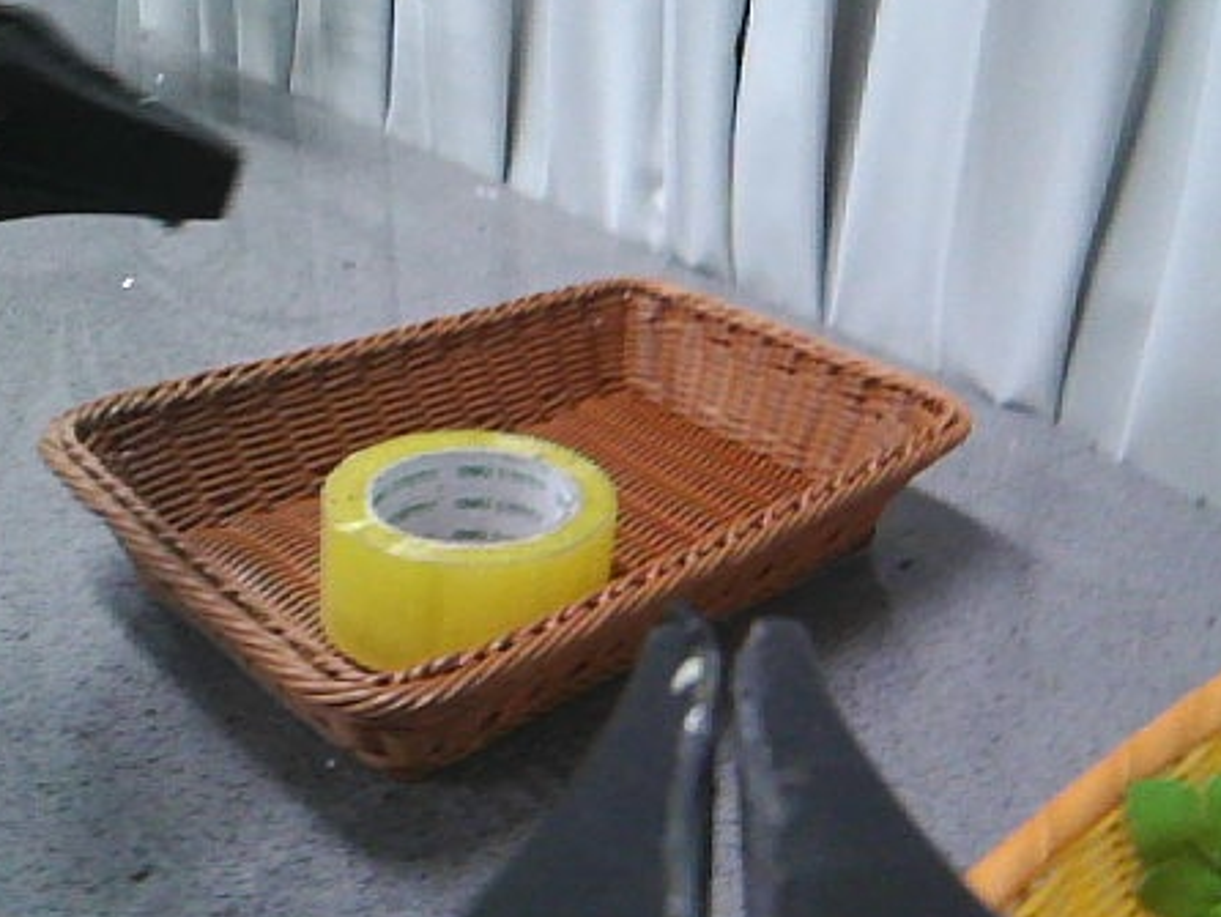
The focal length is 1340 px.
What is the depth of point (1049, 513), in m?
0.68
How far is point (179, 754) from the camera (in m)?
0.46
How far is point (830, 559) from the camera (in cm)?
60.0
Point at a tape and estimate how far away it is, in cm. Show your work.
Location: (428, 546)
Edge pixels: (321, 550), (611, 550)
Size in the image = 611 - 321 = 290 px
Actual size ≈ 10.3 cm
Distance = focal length · actual size / size in the image = 1340 · 10.3 / 290 = 47.6 cm
